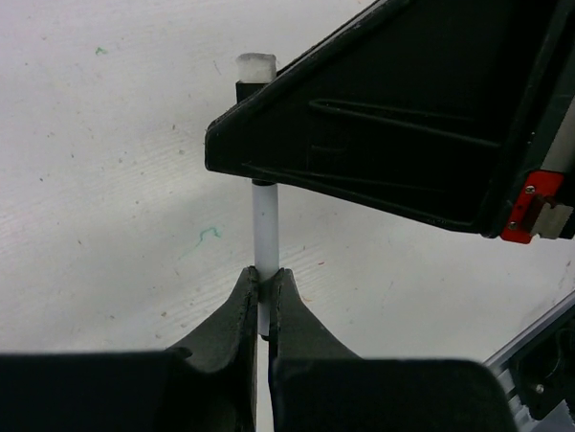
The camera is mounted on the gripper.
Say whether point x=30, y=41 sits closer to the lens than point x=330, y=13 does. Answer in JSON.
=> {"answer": true}
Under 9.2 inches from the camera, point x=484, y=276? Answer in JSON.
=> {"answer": false}
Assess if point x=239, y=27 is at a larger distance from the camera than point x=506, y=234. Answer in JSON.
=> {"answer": true}
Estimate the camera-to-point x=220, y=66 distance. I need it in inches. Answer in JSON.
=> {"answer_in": 11.3}
